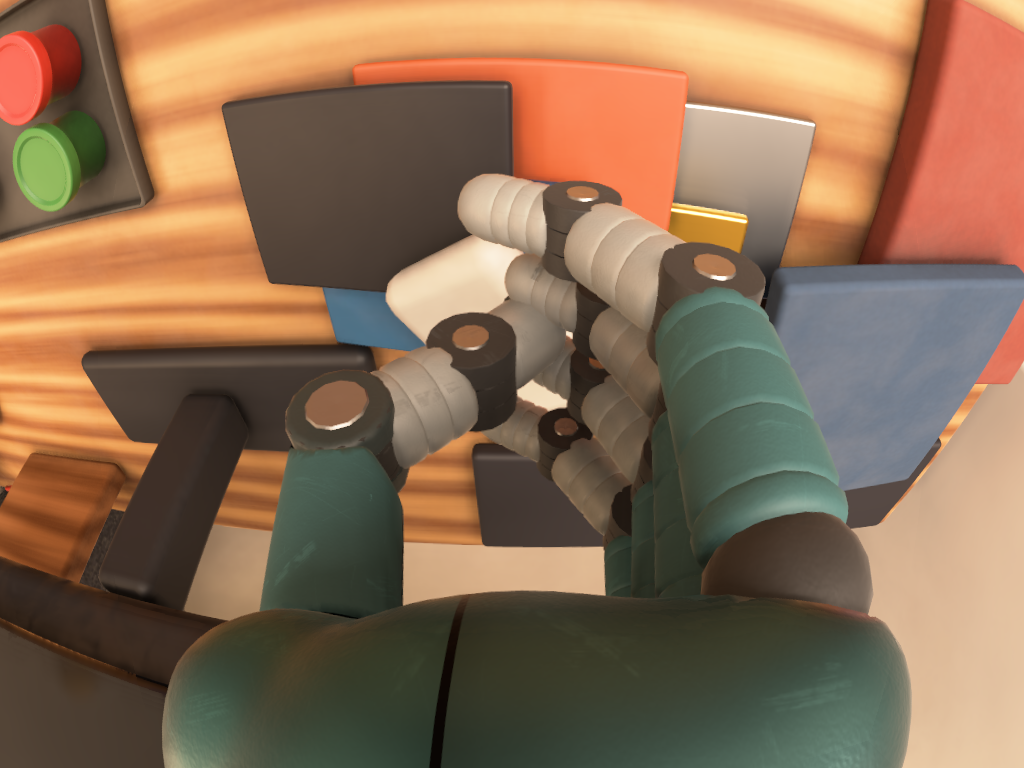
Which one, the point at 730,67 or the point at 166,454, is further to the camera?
the point at 166,454

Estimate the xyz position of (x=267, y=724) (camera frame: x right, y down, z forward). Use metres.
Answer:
(-0.020, 0.027, 0.033)

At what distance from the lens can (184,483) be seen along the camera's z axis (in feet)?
0.97

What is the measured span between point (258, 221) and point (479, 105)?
152mm

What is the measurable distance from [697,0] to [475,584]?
1089 mm

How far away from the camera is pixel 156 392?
1.192ft

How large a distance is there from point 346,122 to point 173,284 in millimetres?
192

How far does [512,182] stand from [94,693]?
28.8 cm

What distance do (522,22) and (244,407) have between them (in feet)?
1.07

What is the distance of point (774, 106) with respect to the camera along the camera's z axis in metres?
0.23

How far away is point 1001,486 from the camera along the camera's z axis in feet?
1.37

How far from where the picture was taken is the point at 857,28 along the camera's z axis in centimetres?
19.0

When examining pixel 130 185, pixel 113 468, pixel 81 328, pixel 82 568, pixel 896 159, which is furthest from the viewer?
pixel 113 468

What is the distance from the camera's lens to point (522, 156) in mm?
237

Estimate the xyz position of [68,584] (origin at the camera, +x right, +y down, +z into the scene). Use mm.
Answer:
(-279, 126, 232)

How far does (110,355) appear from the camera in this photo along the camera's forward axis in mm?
345

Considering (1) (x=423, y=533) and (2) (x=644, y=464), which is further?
(1) (x=423, y=533)

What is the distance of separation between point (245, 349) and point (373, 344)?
0.10 meters

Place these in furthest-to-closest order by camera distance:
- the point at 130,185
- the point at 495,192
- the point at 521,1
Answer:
the point at 130,185
the point at 521,1
the point at 495,192

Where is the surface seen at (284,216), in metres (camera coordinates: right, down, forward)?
(-0.128, -0.094, 0.269)

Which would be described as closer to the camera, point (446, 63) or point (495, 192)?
point (495, 192)

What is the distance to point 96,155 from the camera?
9.02 inches

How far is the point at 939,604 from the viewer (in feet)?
1.63
